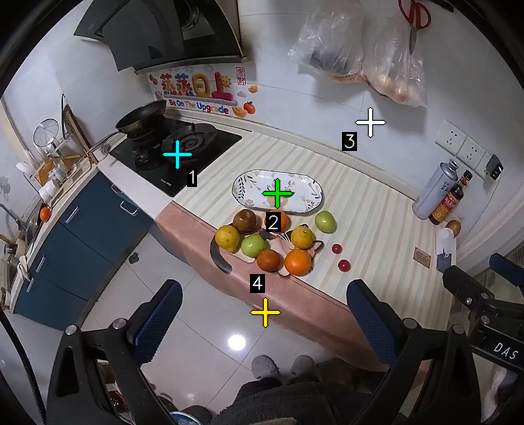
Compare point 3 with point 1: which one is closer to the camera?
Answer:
point 3
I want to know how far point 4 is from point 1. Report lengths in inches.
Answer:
25.4
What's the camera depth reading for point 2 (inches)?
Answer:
24.5
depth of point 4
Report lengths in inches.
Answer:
21.7
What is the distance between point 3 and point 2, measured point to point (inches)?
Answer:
15.5
